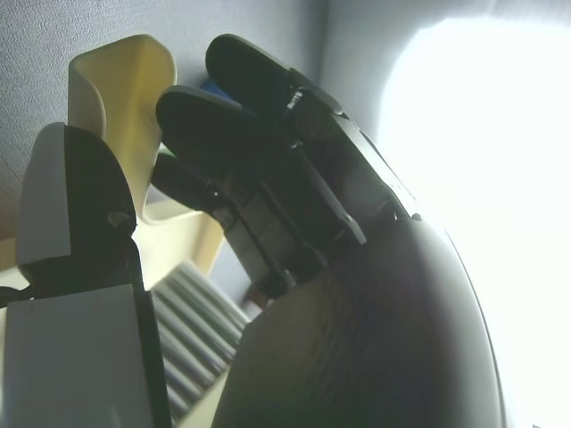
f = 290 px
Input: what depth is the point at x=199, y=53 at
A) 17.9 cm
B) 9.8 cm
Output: A
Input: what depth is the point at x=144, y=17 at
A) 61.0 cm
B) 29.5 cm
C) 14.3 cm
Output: C
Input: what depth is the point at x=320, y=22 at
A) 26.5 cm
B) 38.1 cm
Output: A
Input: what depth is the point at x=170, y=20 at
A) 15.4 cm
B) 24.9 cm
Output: A
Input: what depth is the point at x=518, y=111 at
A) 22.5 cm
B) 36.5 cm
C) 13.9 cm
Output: A
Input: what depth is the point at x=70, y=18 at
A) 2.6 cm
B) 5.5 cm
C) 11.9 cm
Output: C
